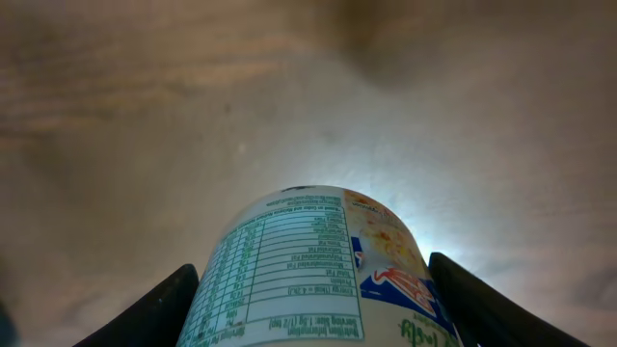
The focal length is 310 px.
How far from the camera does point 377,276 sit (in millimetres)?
67

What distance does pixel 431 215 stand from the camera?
234 millimetres

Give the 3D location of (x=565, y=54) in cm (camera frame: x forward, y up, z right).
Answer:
(18.3, 7.0, 15.4)

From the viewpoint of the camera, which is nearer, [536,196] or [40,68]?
[536,196]

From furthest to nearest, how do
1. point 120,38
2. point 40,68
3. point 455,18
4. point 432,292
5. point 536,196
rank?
point 40,68 → point 120,38 → point 536,196 → point 455,18 → point 432,292

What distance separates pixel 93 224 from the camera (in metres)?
0.323

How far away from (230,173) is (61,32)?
18.6 cm

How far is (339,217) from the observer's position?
0.081 metres

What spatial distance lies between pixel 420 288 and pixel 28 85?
372mm

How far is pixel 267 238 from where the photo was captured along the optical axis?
77 mm

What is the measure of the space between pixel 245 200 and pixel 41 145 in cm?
21.9

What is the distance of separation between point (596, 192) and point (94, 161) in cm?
40.3

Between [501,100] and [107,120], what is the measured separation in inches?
12.33

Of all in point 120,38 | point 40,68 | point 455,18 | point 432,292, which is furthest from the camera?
point 40,68

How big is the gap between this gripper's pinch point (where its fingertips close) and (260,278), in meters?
0.032

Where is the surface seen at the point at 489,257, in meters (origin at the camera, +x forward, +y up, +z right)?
(0.233, -0.064, 0.138)

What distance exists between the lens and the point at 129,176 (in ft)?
0.959

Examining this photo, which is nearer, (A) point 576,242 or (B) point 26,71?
(A) point 576,242

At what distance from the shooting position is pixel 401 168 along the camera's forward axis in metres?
0.228

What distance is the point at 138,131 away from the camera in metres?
0.274

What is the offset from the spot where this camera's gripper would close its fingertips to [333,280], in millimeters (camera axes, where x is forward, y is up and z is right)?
(-31, 13, 6)

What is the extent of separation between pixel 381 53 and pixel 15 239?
44.7 cm

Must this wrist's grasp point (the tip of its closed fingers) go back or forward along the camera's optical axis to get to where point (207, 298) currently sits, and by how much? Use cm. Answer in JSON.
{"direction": "back", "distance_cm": 2.4}

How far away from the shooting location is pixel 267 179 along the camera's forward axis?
0.258 metres

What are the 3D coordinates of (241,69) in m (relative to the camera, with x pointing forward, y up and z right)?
(0.234, 0.077, -0.048)

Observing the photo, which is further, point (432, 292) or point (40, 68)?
point (40, 68)

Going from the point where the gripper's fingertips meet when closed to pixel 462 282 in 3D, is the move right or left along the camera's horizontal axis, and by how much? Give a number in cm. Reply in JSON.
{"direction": "right", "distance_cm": 3.9}
